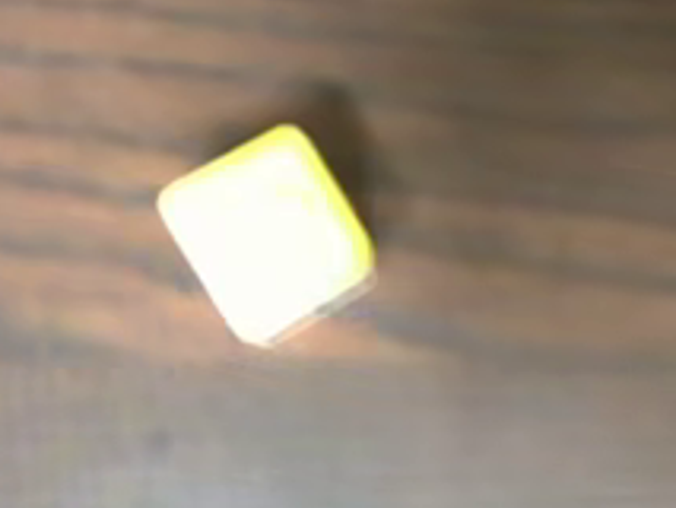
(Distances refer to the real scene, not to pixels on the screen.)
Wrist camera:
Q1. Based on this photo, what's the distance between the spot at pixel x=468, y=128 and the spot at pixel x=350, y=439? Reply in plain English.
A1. They're about 73 millimeters apart.

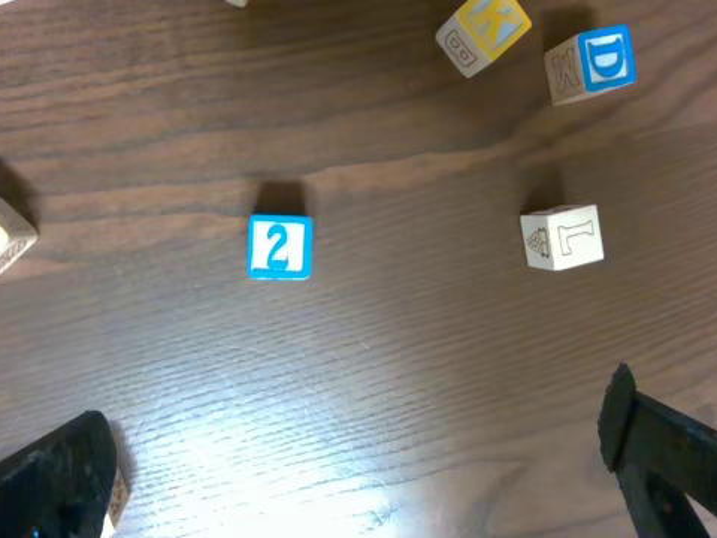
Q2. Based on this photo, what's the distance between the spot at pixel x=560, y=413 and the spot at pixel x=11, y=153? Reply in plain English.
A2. They're about 335 millimeters apart.

